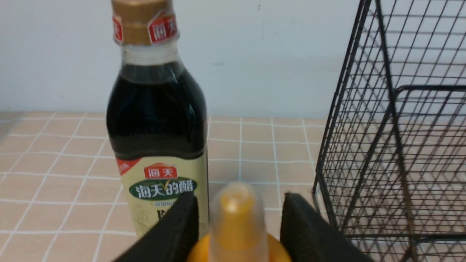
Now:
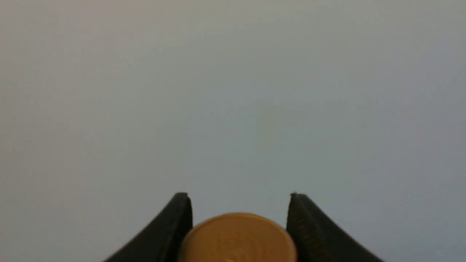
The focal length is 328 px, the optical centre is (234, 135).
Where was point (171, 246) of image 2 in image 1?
on the gripper
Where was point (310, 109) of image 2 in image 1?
out of view
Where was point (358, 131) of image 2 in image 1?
out of view
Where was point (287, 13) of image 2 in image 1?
out of view
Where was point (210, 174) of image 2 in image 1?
out of view
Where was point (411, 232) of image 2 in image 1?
out of view
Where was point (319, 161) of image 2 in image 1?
out of view
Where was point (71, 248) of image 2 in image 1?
out of view
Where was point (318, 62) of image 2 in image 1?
out of view
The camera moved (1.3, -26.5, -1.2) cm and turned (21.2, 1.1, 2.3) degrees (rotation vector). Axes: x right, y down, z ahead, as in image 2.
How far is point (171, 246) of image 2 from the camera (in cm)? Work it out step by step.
Same point in image 1: it moves with the camera, so can't triangulate
Estimated depth ≈ 8.4 cm
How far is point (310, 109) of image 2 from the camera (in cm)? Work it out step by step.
Same point in image 1: out of view, so can't triangulate
Estimated depth ≈ 37.1 cm
